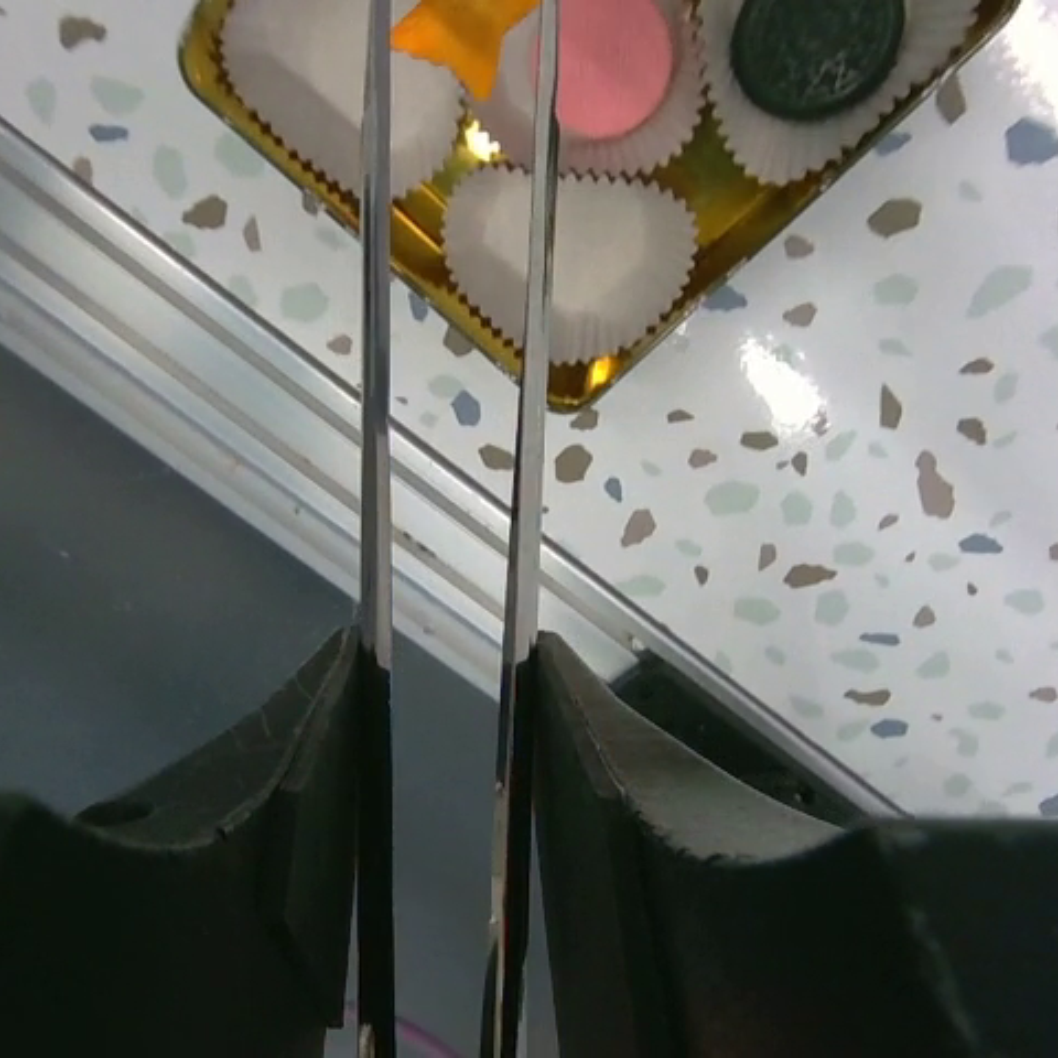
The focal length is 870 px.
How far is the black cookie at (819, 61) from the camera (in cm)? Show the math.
Real span ≈ 4.6 cm
Endpoints: (730, 61), (895, 61)
Apparent span = 895 - 730 = 165 px
Depth = focal length · real span / apparent span = 870 · 4.6 / 165 = 24.3 cm
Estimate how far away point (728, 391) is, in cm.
33.2
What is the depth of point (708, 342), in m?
0.324
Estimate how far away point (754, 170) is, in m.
0.264
